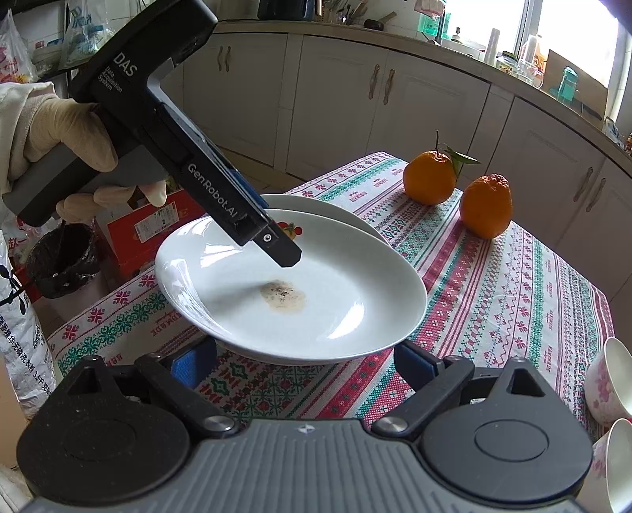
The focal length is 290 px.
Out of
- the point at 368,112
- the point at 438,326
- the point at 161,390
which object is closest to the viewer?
the point at 161,390

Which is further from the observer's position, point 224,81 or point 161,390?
point 224,81

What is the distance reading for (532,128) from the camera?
25.33 inches

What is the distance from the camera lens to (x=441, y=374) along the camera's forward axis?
7.8 centimetres

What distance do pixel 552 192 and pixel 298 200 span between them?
3.132 feet

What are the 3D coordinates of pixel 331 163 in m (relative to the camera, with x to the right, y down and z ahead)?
(0.108, -0.458, 1.195)

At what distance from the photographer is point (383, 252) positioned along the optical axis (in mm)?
187

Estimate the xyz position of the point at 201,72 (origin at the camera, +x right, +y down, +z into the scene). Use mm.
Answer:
(-576, -1097, 1283)

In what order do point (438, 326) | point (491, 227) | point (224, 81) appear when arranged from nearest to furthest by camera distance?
point (438, 326), point (491, 227), point (224, 81)

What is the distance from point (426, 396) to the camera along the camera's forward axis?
6.6 cm

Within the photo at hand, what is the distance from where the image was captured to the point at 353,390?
19.3 cm

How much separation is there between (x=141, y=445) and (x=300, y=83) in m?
1.294

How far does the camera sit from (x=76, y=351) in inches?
6.67

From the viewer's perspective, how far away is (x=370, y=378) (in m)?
0.201

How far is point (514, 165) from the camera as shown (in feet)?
2.469

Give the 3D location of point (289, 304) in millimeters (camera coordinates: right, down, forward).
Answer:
(-9, 18, 163)

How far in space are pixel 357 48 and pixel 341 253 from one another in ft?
3.389

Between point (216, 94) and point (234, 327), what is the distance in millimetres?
1597

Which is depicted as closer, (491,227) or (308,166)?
(491,227)

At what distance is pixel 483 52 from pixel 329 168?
958 mm

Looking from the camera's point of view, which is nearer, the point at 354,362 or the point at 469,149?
the point at 354,362

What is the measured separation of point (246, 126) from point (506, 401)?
1537 mm

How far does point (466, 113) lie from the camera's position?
2.510 ft
